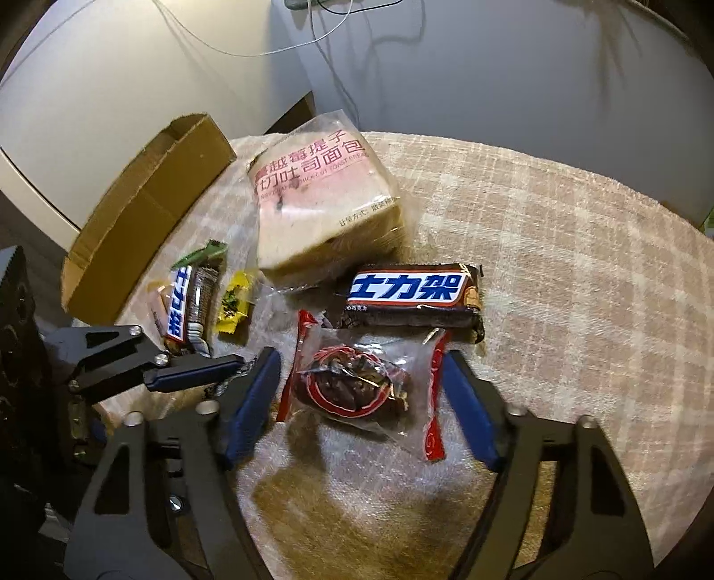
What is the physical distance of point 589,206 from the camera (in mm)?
131

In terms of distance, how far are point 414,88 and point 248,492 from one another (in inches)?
27.62

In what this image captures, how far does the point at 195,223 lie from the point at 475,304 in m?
0.246

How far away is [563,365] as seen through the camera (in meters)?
0.101

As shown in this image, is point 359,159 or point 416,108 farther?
point 416,108

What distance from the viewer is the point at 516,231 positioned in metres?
0.140

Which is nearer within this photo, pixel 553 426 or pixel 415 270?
pixel 553 426

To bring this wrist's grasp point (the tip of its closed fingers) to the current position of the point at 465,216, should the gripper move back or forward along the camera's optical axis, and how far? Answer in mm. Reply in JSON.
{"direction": "forward", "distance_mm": 24}

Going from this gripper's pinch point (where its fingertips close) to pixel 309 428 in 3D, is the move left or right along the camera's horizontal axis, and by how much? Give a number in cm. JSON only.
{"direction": "left", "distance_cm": 2.6}

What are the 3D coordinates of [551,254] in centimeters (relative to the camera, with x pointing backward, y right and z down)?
(-12.7, 10.9, -1.5)

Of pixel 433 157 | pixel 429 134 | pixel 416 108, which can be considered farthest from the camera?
pixel 429 134

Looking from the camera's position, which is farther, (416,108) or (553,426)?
(416,108)

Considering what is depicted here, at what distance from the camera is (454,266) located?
11.9 centimetres

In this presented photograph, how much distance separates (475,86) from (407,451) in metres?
0.617

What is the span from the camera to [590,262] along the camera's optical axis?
117 millimetres

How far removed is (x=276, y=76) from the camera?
0.497 m

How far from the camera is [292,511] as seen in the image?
0.099 m

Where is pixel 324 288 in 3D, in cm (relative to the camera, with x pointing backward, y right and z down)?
(-15.6, -1.9, 0.4)

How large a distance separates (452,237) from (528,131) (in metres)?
0.526

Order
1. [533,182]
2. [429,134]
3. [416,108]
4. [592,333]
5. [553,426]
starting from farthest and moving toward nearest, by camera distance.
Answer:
[429,134]
[416,108]
[533,182]
[592,333]
[553,426]

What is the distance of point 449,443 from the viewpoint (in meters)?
0.102

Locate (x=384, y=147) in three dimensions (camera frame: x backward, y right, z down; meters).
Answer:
(-0.202, 0.021, -0.107)

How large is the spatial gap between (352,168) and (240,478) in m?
0.179

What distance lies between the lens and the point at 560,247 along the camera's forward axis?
0.127 metres

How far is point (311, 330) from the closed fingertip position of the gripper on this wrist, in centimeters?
2.7

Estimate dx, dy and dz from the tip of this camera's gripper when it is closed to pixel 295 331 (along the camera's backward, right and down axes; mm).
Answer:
(-19, -36, -9)

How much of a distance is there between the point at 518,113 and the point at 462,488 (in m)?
0.626
